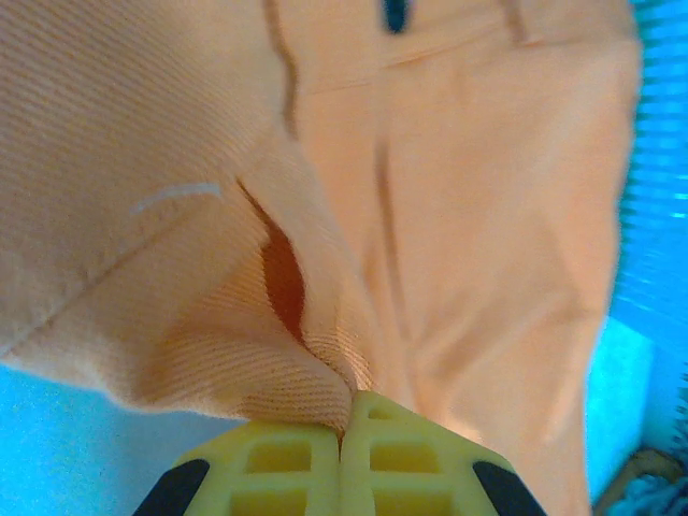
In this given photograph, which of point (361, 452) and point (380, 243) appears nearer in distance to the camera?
point (361, 452)

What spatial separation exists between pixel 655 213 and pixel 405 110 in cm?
20.1

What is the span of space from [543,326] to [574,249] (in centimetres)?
5.6

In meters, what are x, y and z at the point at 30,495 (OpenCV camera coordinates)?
(-0.100, 0.076, 0.137)

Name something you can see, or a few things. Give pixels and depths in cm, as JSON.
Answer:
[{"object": "trousers", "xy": [452, 215], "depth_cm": 21.2}]

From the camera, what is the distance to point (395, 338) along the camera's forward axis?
213mm

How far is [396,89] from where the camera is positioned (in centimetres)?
17.9

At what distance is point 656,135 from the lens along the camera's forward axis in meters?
0.255

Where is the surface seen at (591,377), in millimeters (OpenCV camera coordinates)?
(274, 125, 450)

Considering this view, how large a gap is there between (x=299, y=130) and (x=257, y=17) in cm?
3.9

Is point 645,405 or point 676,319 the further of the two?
point 645,405

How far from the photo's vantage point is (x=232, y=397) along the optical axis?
0.080m

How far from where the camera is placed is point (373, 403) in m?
0.085

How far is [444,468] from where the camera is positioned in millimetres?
63

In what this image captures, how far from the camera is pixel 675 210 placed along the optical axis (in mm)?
262

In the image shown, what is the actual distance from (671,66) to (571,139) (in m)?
0.066

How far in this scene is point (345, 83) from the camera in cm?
16.6
